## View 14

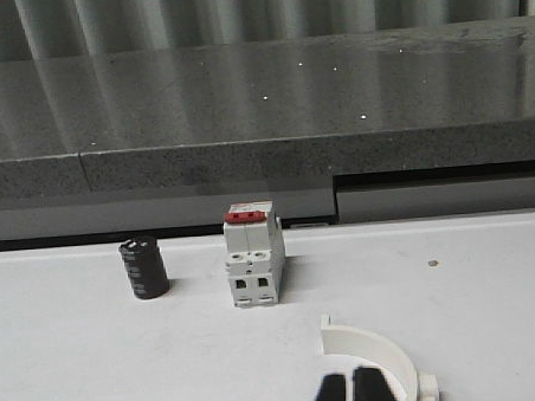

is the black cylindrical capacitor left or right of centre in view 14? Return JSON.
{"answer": "left"}
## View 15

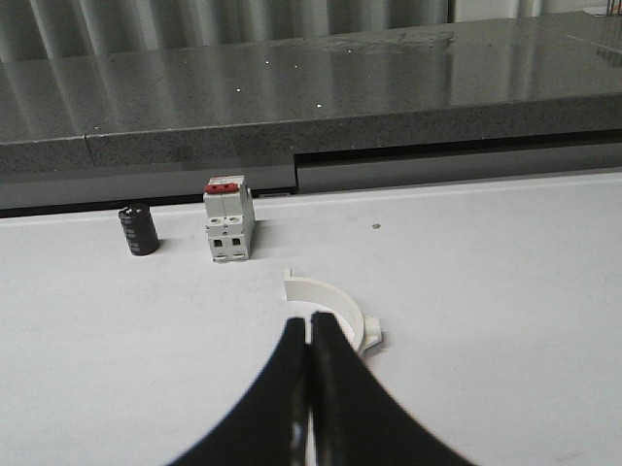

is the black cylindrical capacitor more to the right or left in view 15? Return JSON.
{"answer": "left"}
